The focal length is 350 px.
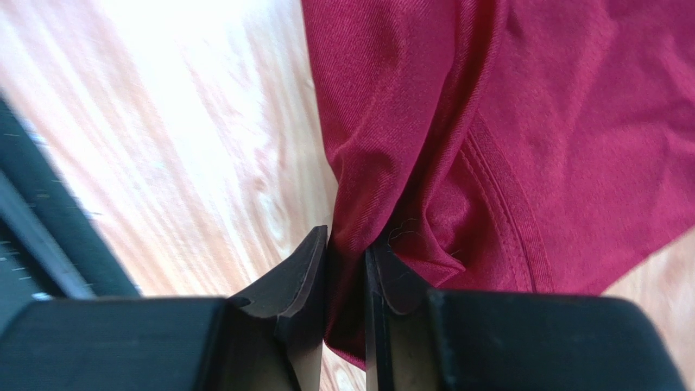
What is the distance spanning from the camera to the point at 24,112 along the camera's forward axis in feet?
0.423

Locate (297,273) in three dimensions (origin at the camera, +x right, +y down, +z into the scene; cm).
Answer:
(-1.2, 2.1, 9.3)

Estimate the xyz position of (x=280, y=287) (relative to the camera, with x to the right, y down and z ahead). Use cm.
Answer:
(-1.5, 2.2, 8.3)

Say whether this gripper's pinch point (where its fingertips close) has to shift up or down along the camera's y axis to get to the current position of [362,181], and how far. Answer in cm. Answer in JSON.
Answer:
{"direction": "up", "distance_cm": 2.1}

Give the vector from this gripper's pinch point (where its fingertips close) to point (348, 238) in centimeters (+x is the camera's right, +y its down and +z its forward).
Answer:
(0.2, -0.2, -3.2)

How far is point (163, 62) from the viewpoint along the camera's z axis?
125 mm

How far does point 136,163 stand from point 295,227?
2.75 inches

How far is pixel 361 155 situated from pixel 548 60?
0.082 metres

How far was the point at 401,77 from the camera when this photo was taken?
0.400 ft

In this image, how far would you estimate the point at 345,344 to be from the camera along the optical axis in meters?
0.122

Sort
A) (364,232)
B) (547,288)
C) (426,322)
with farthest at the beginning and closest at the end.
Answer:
(547,288) → (364,232) → (426,322)

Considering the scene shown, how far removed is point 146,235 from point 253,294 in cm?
10.1

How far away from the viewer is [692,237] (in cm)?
17.6

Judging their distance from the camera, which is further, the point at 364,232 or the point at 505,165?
the point at 505,165

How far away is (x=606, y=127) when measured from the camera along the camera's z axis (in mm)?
147

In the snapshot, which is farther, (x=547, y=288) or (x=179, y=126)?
(x=547, y=288)

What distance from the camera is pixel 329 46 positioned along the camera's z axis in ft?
0.403

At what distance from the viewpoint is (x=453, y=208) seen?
0.151 m

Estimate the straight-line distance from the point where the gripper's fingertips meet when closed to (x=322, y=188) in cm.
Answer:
2.2

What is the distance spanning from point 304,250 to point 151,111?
0.081 m

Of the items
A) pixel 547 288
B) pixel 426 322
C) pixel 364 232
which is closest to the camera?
pixel 426 322

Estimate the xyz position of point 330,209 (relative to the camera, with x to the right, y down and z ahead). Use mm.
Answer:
(-6, 7, 156)

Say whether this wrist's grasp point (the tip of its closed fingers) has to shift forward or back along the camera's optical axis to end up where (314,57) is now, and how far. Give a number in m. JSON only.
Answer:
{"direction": "back", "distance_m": 0.025}

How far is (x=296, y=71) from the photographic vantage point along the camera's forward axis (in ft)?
0.427

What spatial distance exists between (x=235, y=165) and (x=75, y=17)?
0.072 metres

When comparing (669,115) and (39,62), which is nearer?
(39,62)

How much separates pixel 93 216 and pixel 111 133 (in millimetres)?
40
